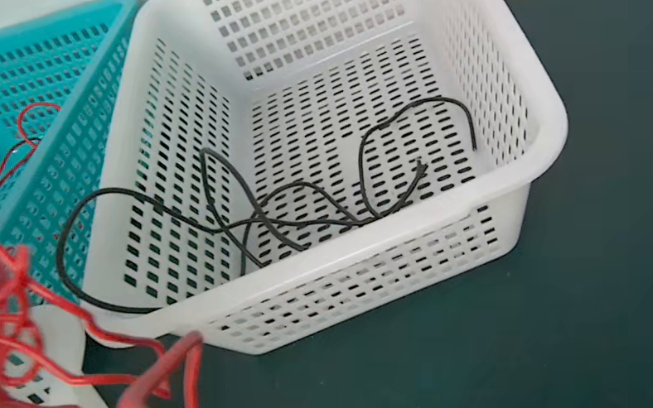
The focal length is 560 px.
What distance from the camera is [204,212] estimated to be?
42.9 centimetres

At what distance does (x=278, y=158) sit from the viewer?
492 mm

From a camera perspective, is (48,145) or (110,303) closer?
(110,303)

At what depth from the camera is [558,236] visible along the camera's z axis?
333 mm

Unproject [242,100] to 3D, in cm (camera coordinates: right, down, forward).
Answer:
(-7.2, -9.1, 56.3)

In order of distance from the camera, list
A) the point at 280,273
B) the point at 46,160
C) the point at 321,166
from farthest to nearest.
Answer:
the point at 321,166 → the point at 46,160 → the point at 280,273

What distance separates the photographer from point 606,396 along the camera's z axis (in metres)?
0.263

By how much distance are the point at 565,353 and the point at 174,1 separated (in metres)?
0.427

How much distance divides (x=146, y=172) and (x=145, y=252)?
0.064 meters

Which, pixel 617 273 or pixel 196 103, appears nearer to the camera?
pixel 617 273

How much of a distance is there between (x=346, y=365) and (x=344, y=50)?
0.302 m

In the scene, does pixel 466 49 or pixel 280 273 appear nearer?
pixel 280 273

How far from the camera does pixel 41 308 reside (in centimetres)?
32.9

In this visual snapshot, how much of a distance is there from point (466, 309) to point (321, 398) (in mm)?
102

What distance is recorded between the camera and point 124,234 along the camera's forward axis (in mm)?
352

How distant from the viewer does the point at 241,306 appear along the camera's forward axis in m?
0.271

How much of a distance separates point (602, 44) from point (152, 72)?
13.99 inches

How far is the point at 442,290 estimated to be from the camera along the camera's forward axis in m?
0.347

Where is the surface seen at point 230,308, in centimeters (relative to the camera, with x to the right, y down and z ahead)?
(-4.1, 4.6, 27.2)

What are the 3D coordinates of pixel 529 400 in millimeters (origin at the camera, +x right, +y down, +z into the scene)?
(110, 100, 281)

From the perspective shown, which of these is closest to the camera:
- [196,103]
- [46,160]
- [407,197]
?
[407,197]

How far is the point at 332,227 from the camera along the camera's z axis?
1.365 feet

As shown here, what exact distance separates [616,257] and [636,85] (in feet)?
0.477
